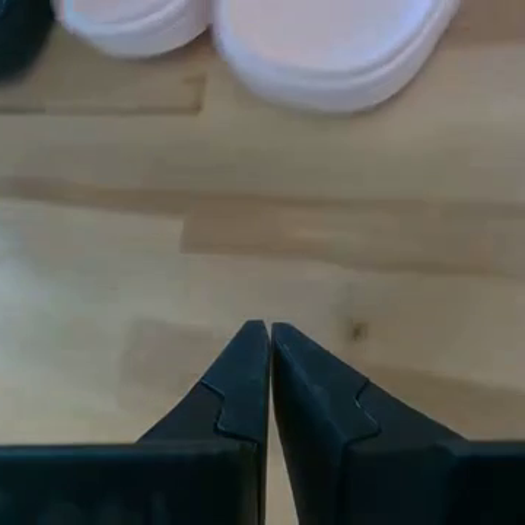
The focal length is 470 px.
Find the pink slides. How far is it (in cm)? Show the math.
Location: (266, 35)
Opposite edges: (223, 56), (429, 56)
Apparent size = 429 - 223 = 206 px
True size: about 6.9 cm
Distance = focal length * true size / apparent size = 470 * 6.9 / 206 = 15.7 cm
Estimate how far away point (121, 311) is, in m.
0.205
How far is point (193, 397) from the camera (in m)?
0.069
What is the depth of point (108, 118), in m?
0.215
